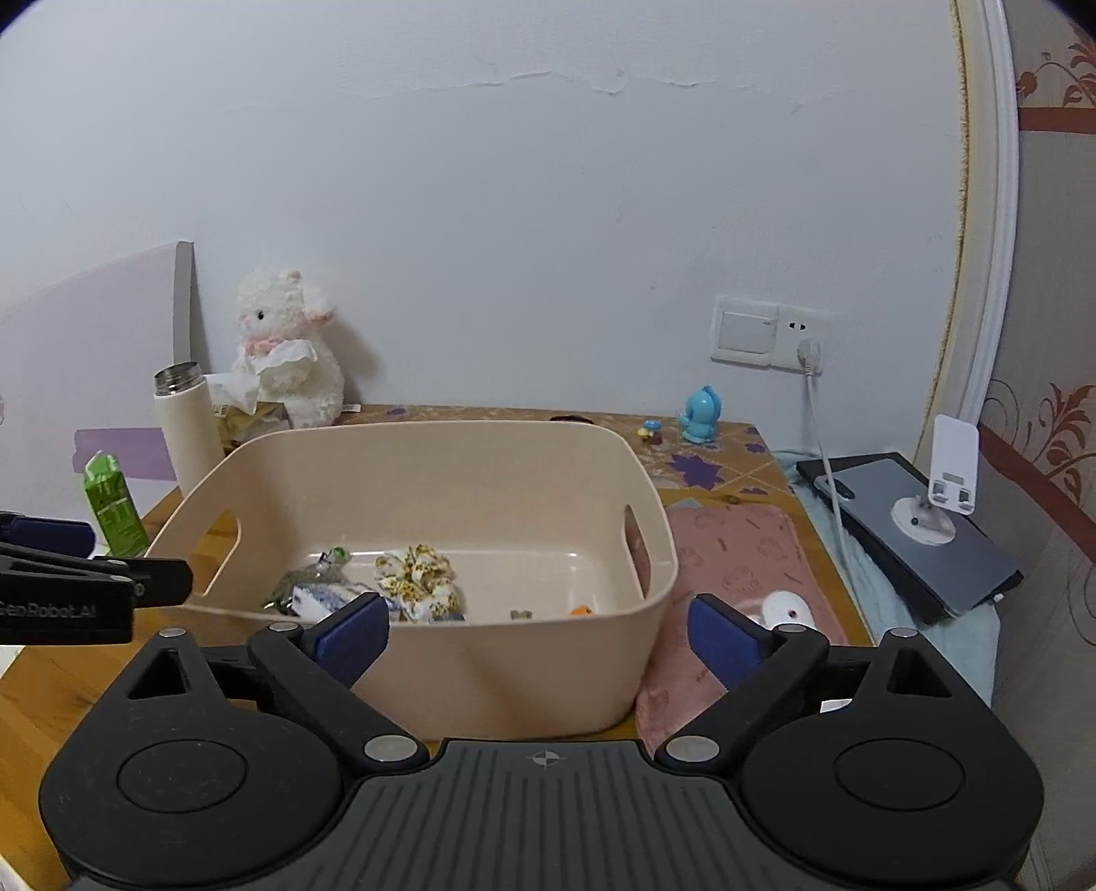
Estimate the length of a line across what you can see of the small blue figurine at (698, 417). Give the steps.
Actual size ≈ 7.2 cm
Edges: (693, 442), (706, 386)
Size in the image = sqrt((706 - 693)^2 + (442 - 386)^2) = 57 px
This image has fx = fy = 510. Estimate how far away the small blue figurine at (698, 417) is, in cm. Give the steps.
Distance = focal length * actual size / size in the image = 510 * 7.2 / 57 = 64.4 cm
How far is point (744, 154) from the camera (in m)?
0.511
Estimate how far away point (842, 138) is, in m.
0.475
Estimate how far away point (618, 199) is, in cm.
56.0
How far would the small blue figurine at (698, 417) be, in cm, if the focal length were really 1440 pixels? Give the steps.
Distance = focal length * actual size / size in the image = 1440 * 7.2 / 57 = 181.9 cm
